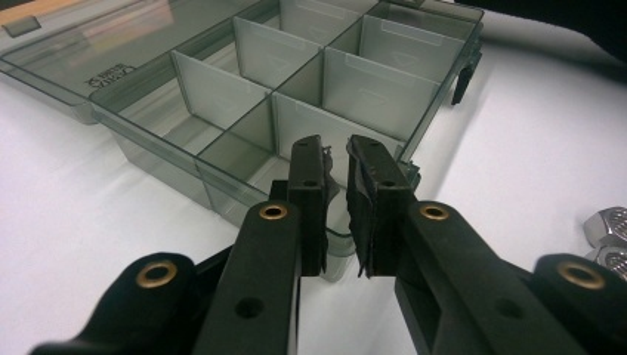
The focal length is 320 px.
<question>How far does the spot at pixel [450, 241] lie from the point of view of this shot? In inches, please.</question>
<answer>2.5 in</answer>
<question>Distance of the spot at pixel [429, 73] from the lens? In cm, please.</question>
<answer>19.5 cm</answer>
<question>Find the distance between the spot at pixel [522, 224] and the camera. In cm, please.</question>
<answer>15.0 cm</answer>
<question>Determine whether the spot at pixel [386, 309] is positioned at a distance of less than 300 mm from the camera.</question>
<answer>Yes</answer>
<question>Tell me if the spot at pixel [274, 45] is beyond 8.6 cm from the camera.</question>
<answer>Yes</answer>
